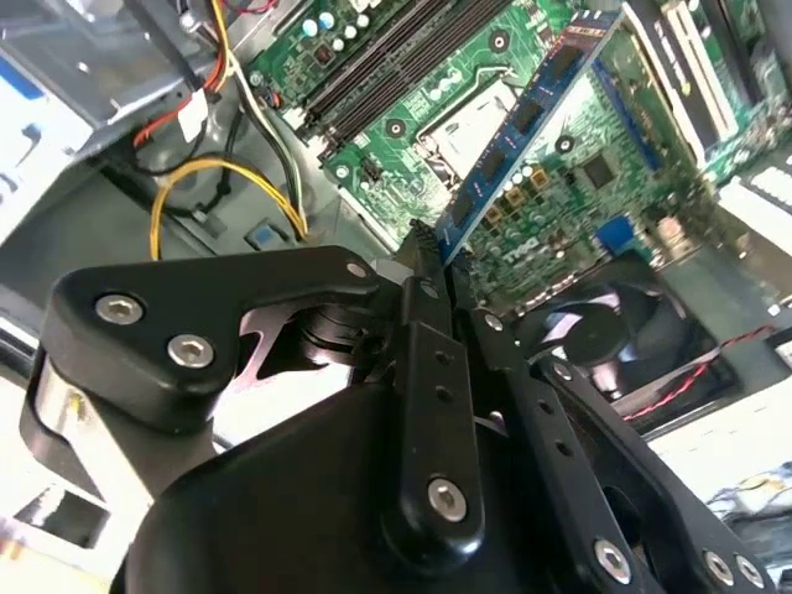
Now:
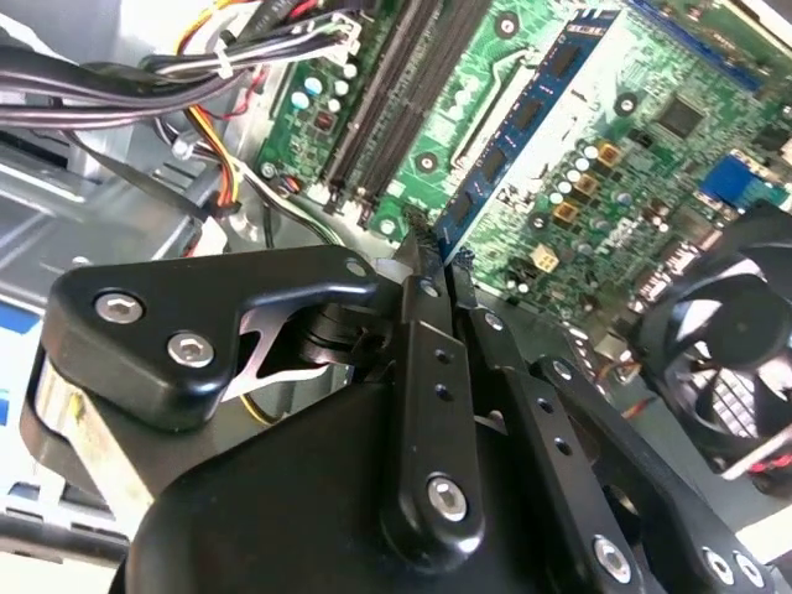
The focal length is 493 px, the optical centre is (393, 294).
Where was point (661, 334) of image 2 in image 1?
[531, 336]
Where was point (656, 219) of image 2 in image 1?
[557, 245]
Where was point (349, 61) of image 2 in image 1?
[365, 12]
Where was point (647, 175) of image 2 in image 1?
[562, 208]
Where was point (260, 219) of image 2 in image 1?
[229, 122]
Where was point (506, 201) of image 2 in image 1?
[448, 186]
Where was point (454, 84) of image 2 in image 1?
[442, 71]
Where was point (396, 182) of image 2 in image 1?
[364, 135]
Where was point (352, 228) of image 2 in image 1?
[310, 160]
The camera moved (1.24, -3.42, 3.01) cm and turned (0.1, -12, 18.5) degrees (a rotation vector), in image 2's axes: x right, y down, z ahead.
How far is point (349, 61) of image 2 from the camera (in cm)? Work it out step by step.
Match in image 1: (365, 12)
Lens distortion: small
Corrected for the turn = (365, 12) rotated by (-0.1, 12, -18.5) degrees = (379, 22)
Parallax in y = 22 - 61 = -39 px
Pixels from centre = 22 - 294 = -272 px
Depth = (focal length * move down - pixels from centre * move ahead) / parallax = (493 * (-3.42) - (-272) * 3.01) / (-39) = (-1686.06 - (-818.72)) / (-39) = -867.34 / (-39) = 22.2 cm
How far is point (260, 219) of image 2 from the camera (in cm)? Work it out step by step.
Match in image 1: (229, 122)
Lens distortion: small
Corrected for the turn = (229, 122) rotated by (-0.1, 12, -18.5) degrees = (294, 174)
Parallax in y = 174 - 219 = -45 px
Pixels from centre = 174 - 294 = -120 px
Depth = (focal length * move down - pixels from centre * move ahead) / parallax = (493 * (-3.42) - (-120) * 3.01) / (-45) = (-1686.06 - (-361.2)) / (-45) = -1324.86 / (-45) = 29.4 cm
